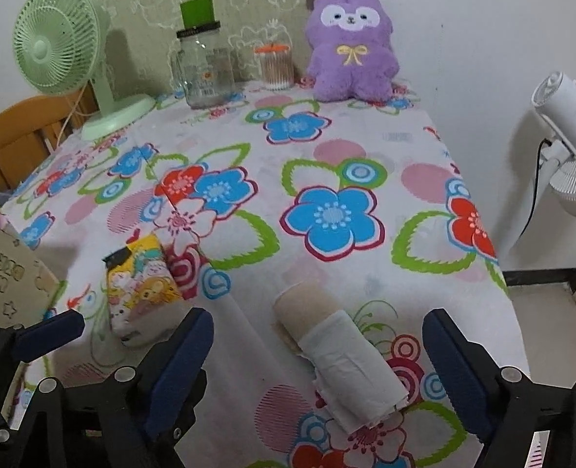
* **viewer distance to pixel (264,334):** 0.17 m
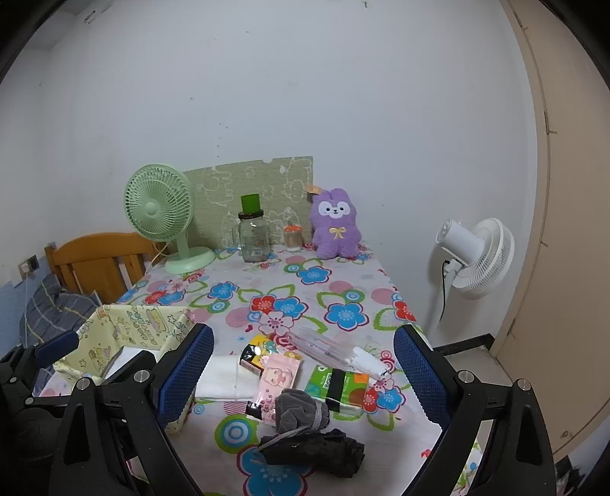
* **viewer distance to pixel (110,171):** 0.65 m
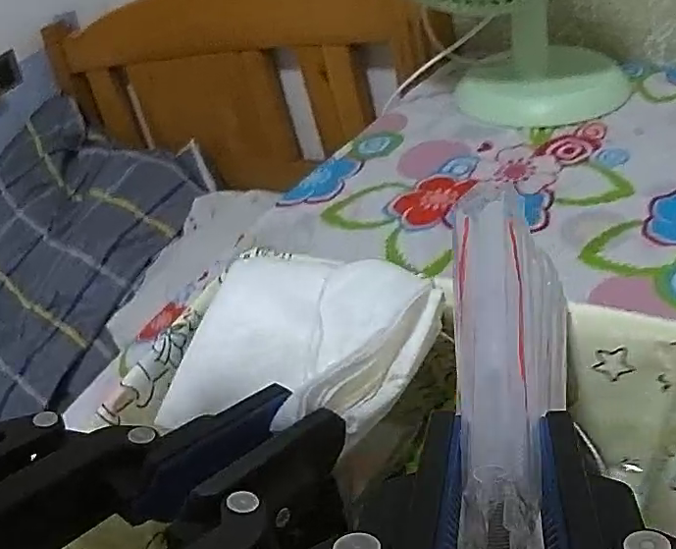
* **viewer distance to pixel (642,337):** 0.17 m
